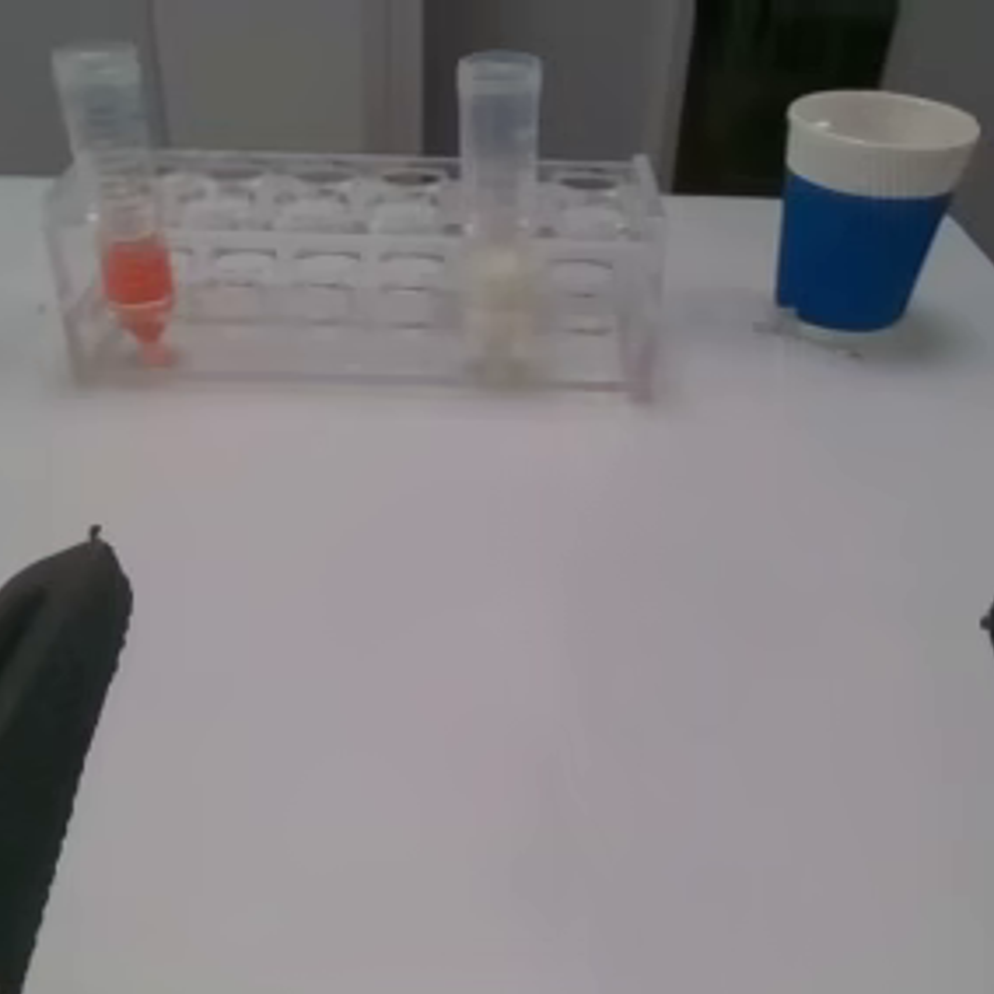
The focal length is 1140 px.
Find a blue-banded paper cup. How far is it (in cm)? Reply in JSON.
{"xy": [880, 145], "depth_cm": 49.1}
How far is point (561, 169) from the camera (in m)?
0.479
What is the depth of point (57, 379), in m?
0.467
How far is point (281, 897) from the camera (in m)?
0.272
